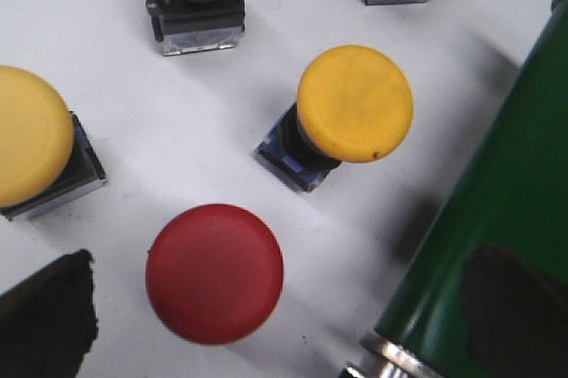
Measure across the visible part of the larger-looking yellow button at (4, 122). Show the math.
True span ≈ 3.8 cm
Opposite edges: (4, 66), (4, 207)
Span in pixels = 207 - 66 = 141 px
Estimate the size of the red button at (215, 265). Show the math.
True span ≈ 3.9 cm
Opposite edges: (215, 204), (215, 345)
Span in pixels = 345 - 204 = 141 px
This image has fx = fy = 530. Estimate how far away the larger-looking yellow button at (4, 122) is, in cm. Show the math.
Depth = focal length × true span / span in pixels = 530 × 3.8 / 141 = 14.3 cm
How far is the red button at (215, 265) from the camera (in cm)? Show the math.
Depth = focal length × true span / span in pixels = 530 × 3.9 / 141 = 14.7 cm
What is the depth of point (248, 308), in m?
0.147
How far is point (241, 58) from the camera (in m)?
0.238
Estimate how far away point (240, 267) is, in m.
0.148
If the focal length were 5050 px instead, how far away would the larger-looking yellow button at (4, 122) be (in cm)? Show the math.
Depth = focal length × true span / span in pixels = 5050 × 3.8 / 141 = 136.1 cm
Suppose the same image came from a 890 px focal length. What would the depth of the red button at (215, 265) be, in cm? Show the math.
Depth = focal length × true span / span in pixels = 890 × 3.9 / 141 = 24.6 cm
